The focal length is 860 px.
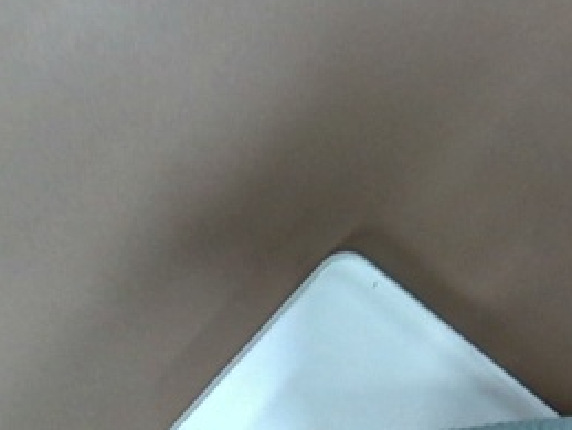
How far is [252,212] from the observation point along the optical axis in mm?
302

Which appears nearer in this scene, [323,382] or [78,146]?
[78,146]

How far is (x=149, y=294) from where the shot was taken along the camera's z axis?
310 mm

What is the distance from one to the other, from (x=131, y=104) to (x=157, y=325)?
80 mm

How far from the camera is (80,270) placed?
0.31 meters

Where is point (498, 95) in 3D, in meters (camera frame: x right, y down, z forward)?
(0.074, -0.042, 0.292)

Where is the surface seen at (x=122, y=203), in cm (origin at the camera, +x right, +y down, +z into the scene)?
(-5.5, -0.4, 30.0)

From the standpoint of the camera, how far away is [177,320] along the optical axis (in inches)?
12.34

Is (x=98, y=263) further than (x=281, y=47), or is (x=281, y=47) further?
(x=98, y=263)

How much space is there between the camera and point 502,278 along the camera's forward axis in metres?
0.31

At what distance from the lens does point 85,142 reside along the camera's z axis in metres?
0.29

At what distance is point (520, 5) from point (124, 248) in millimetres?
159

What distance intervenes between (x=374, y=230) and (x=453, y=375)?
0.211 feet

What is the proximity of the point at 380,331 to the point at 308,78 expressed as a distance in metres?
0.10

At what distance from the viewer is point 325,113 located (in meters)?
0.29

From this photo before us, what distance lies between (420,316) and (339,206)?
51 mm

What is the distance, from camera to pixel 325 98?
29.0 centimetres

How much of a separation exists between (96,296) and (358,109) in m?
0.11

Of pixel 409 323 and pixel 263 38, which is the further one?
pixel 409 323

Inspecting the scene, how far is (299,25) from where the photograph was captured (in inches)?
11.13

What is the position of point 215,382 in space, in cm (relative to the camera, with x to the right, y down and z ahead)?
(-2.5, 6.1, 31.8)
